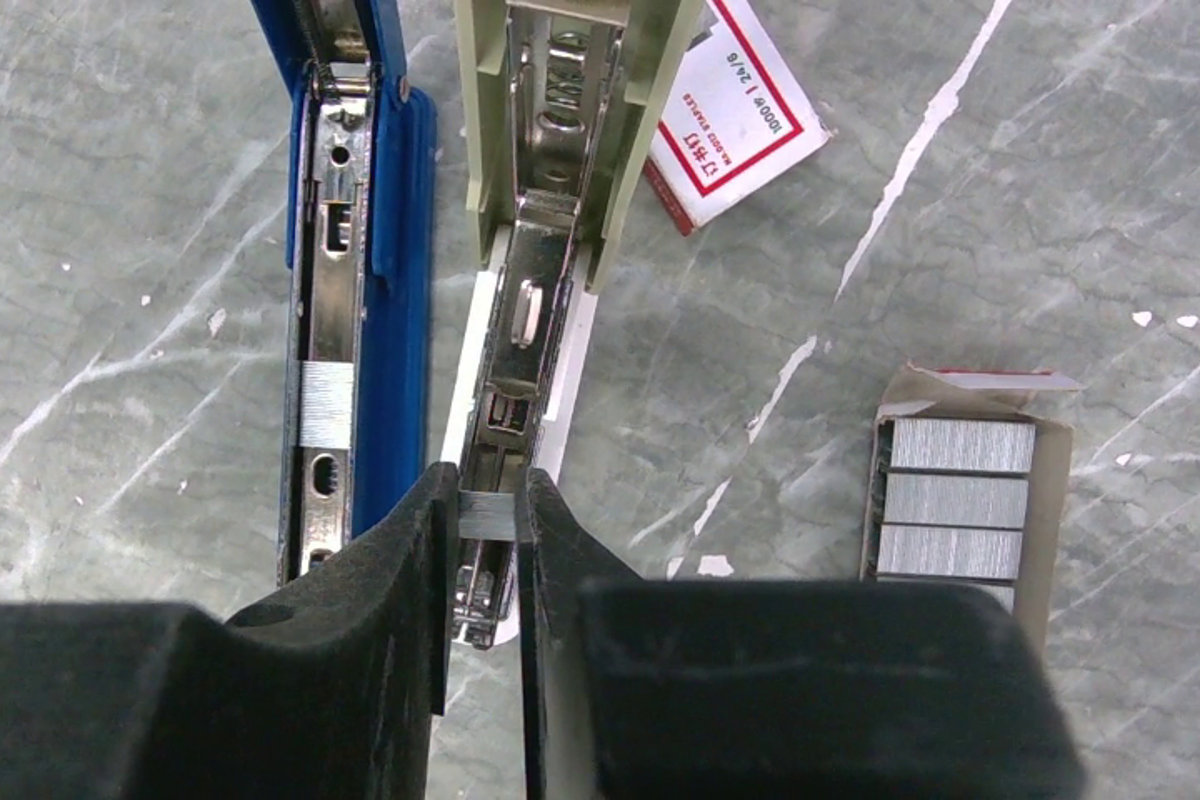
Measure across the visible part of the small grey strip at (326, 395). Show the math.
Actual size ≈ 1.9 cm
Edge pixels: (325, 447), (328, 362)
Apparent size = √((328 − 325)² + (447 − 362)²) = 85 px
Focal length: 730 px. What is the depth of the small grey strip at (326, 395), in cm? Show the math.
Depth = focal length × actual size / apparent size = 730 × 1.9 / 85 = 16.3 cm
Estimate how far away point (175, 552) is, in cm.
19.5
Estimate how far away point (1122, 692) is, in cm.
18.6
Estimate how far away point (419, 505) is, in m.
0.120
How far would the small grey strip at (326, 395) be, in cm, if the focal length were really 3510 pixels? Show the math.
Depth = focal length × actual size / apparent size = 3510 × 1.9 / 85 = 78.5 cm
